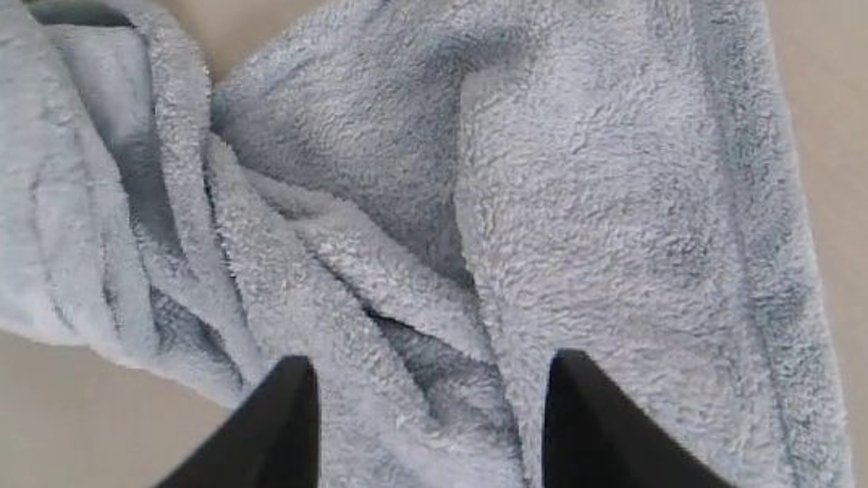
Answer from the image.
Question: Along the gripper's pointing direction, how far is the fingertip plane from the towel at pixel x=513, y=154?
Answer: 13.3 cm along the approach axis.

Question: sideways move needed to align with the towel?
Answer: Estimate: 2.7 cm to the right.

